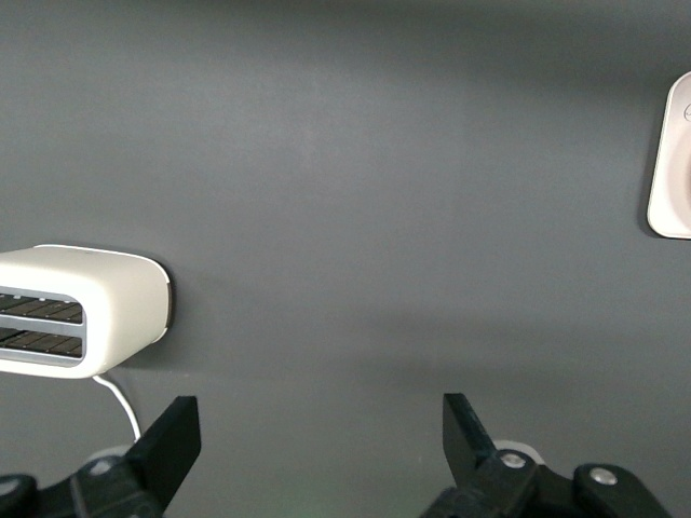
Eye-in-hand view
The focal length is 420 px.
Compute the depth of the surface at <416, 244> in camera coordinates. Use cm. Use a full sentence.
The estimated depth of the surface at <416, 244> from the camera is 60.3 cm.
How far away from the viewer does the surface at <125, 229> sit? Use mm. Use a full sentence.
Seen from the camera, the surface at <125, 229> lies at a depth of 618 mm.
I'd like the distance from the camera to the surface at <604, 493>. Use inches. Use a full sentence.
In camera coordinates, the surface at <604, 493> has a depth of 3.6 in.
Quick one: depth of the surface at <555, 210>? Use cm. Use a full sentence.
Measured from the camera, the surface at <555, 210> is 58.7 cm away.
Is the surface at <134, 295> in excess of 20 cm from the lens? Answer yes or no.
yes
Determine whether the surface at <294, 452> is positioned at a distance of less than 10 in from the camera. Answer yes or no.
no
